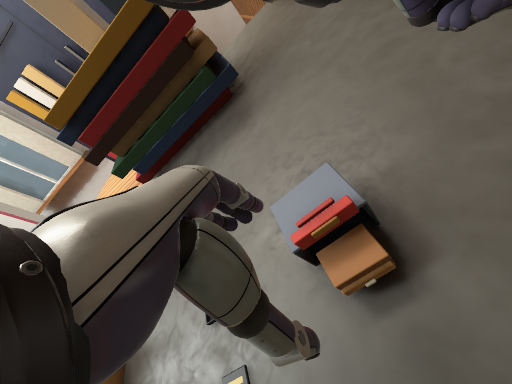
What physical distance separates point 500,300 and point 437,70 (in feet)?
1.026

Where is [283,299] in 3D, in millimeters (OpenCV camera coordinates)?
(38, 150, 297)

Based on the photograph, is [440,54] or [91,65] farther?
[91,65]

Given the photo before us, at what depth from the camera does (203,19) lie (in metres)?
2.153

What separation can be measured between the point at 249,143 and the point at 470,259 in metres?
0.451

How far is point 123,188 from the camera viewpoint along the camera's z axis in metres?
1.098

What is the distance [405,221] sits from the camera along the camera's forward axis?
251 mm

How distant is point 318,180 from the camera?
274mm

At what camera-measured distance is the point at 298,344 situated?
10.5cm

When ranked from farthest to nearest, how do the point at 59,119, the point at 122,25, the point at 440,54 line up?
the point at 59,119 → the point at 122,25 → the point at 440,54

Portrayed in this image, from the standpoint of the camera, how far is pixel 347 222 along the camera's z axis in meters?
0.290

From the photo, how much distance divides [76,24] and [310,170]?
0.927m

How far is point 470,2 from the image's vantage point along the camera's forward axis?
0.121m

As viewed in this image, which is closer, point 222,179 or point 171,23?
point 222,179

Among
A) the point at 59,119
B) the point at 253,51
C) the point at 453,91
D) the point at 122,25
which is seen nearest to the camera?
the point at 453,91

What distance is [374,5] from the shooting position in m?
0.498

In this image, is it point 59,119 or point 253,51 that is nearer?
point 59,119

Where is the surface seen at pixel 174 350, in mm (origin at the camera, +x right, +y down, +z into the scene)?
(-143, 278, 374)

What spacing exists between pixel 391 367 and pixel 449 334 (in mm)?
60

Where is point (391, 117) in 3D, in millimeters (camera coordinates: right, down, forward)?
(209, -115, 329)

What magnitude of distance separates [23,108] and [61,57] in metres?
0.541

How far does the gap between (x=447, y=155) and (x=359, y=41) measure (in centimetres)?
35.6

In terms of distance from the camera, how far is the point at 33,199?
267.1 cm
